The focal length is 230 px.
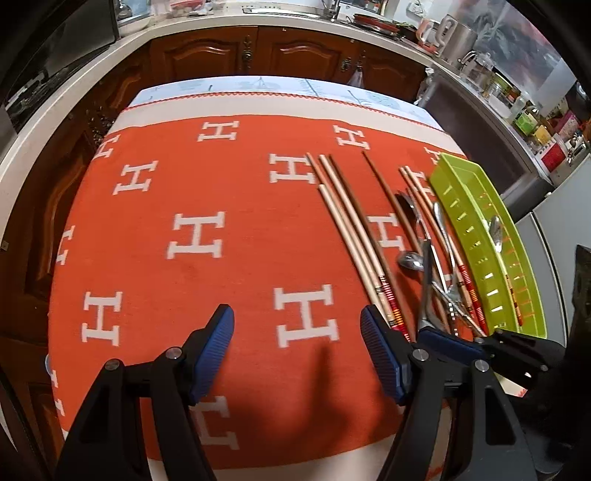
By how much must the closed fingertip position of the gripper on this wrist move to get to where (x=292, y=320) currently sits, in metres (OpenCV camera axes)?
(-0.001, 0.018, 0.035)

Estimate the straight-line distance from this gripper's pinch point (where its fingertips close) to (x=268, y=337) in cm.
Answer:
4.3

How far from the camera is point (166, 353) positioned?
0.073 m

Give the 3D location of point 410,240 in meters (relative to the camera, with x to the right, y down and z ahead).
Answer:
(0.123, -0.011, 0.217)

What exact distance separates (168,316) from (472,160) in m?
0.957

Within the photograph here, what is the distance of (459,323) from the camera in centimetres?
18.6

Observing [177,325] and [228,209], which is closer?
[177,325]

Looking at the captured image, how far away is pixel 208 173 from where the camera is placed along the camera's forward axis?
8.36 inches

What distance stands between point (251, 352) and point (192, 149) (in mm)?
221

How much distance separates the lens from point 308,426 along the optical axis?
0.432 feet

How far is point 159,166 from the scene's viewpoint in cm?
20.8

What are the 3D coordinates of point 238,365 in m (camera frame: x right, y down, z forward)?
(-0.039, 0.082, 0.145)

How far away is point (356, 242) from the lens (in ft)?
0.660

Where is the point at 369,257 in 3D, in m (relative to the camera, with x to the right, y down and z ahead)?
(0.069, 0.006, 0.198)

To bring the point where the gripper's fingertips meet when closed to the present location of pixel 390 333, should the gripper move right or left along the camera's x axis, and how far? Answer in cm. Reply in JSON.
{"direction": "right", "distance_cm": 4.3}

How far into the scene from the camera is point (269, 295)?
17.2 centimetres

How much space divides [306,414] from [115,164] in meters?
0.329

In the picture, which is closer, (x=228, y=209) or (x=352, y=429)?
(x=352, y=429)

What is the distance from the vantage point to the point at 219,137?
239 millimetres

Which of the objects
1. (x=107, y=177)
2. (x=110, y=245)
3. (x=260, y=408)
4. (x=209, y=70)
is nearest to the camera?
(x=260, y=408)

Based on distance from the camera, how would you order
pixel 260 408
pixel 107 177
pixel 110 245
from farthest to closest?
pixel 107 177
pixel 110 245
pixel 260 408

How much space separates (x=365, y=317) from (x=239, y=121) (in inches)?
10.85

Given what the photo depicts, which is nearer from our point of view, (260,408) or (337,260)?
(260,408)

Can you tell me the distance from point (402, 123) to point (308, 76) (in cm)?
54.2

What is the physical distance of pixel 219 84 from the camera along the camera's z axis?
1.032 feet

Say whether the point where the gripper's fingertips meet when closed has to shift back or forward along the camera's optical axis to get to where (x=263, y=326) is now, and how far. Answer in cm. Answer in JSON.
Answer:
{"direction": "forward", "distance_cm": 3.0}

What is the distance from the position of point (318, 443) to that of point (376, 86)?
1080mm
